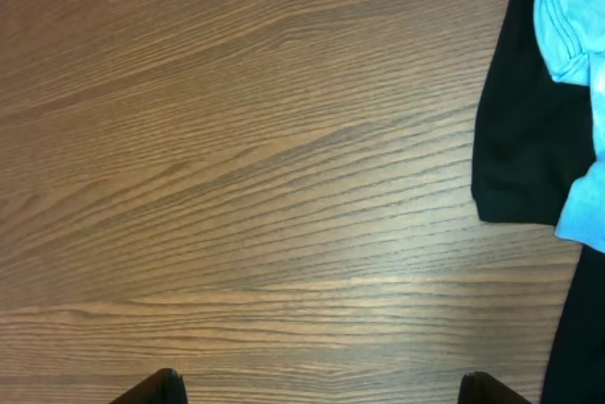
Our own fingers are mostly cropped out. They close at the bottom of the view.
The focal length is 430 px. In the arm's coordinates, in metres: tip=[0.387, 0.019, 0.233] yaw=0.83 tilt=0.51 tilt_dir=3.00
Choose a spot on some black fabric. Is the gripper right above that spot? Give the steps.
Black fabric: at (534, 150)
Where the gripper would land: (417, 277)
Error right in the image ≈ 0.077 m
Error up in the image ≈ 0.089 m
Image right, in the arm's axes = (cos(yaw), sin(yaw)) = (cos(0.83), sin(0.83)) = (0.675, 0.738)
Image up, in the arm's axes = (-sin(yaw), cos(yaw)) = (-0.738, 0.675)
Move = error right × image right + error up × image up = 0.077 × (0.675, 0.738) + 0.089 × (-0.738, 0.675) = (-0.014, 0.117) m
New position = tip + move = (0.387, 0.019) + (-0.014, 0.117) = (0.373, 0.136) m
Distance to move = √((-0.014)² + 0.117²) = 0.118 m
Lined up (within 0.02 m)? 0.118 ≥ 0.02, so no
